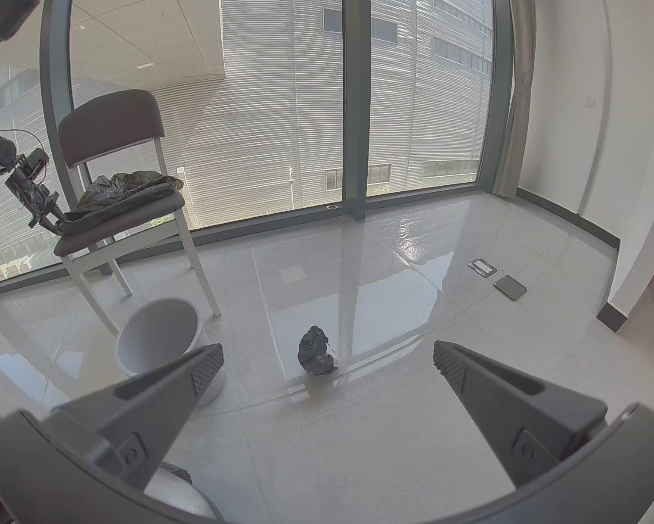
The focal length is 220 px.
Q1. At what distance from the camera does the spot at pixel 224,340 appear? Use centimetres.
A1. 68.6 cm.

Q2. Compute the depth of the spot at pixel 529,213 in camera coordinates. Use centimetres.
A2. Maybe 144.5 cm.

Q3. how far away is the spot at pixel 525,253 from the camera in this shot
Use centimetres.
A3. I'd say 101.0 cm.

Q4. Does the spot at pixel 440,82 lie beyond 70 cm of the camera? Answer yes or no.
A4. yes

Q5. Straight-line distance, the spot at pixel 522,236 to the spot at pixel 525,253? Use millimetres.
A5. Roughly 226 mm.

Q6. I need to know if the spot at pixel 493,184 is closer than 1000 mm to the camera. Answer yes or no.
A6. no

